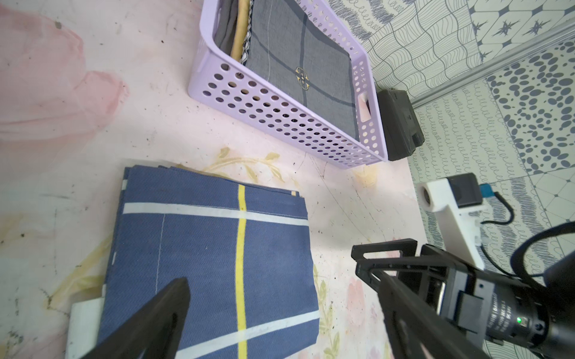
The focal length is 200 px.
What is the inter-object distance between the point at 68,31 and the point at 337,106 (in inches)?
12.49

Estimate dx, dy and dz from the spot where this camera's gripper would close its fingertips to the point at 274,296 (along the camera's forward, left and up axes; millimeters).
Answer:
(131, 12, -77)

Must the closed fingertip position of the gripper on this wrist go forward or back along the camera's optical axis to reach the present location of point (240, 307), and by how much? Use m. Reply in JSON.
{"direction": "forward", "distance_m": 0.102}

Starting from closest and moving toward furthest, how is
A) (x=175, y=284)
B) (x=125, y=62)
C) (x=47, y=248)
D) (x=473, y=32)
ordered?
(x=175, y=284) < (x=47, y=248) < (x=125, y=62) < (x=473, y=32)

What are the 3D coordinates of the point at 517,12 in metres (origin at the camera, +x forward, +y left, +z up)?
(0.483, -0.560, 0.367)

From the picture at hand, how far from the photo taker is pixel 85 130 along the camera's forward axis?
0.164m

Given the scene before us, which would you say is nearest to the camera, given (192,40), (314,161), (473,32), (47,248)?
(47,248)

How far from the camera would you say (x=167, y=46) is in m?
0.229

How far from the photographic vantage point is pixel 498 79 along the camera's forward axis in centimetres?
60.8

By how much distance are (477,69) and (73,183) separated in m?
0.955

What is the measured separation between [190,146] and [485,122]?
32.56 inches

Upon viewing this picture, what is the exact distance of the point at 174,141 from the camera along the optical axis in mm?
207

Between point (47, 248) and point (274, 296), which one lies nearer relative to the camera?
point (47, 248)

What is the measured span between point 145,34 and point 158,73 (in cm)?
4.2

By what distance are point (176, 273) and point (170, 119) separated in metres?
0.141

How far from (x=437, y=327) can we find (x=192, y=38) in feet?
1.061

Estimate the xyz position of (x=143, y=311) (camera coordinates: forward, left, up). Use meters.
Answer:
(0.072, 0.050, -0.045)

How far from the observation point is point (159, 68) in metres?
0.216

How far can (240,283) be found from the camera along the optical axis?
0.205 metres

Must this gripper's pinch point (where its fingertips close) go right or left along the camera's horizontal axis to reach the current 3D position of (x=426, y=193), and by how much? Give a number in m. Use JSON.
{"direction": "right", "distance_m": 0.155}

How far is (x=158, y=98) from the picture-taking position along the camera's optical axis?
0.207m

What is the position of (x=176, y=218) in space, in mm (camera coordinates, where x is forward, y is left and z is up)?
(183, 98, -37)

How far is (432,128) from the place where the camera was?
2.370ft

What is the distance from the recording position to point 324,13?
36.3 cm

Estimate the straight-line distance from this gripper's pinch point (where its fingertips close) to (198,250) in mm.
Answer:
124

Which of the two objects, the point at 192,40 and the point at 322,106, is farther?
the point at 322,106

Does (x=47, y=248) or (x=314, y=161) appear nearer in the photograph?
(x=47, y=248)
